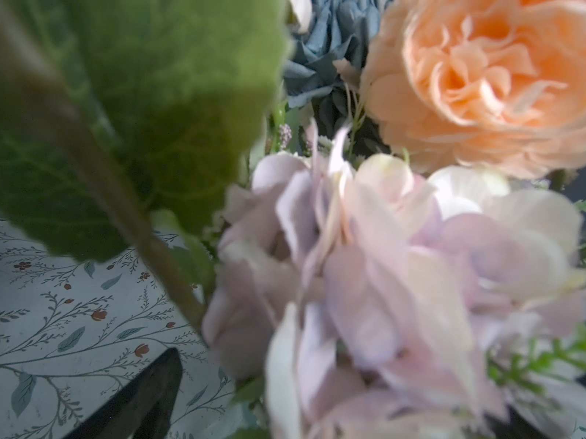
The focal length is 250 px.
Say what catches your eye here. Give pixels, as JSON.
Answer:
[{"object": "lilac bloom", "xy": [388, 285]}]

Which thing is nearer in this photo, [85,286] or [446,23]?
[446,23]

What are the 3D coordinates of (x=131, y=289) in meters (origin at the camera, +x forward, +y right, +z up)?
(0.370, -0.235, -0.095)

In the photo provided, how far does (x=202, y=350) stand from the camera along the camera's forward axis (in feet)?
1.096

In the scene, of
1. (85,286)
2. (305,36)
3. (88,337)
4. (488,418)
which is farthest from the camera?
(85,286)

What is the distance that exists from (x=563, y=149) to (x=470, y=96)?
1.37 inches

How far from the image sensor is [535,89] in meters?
0.069

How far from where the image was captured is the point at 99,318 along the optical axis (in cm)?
32.7

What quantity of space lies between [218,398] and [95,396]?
0.414ft

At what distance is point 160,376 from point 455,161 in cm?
12.1

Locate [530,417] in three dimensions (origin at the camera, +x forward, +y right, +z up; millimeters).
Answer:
(62, 62, -48)

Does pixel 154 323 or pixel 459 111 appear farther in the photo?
pixel 154 323

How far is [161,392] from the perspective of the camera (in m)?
0.084

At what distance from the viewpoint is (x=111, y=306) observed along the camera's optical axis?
34.2cm

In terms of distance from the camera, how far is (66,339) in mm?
299

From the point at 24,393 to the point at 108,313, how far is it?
0.094m

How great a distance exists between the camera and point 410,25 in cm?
7.2

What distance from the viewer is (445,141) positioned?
7.8cm
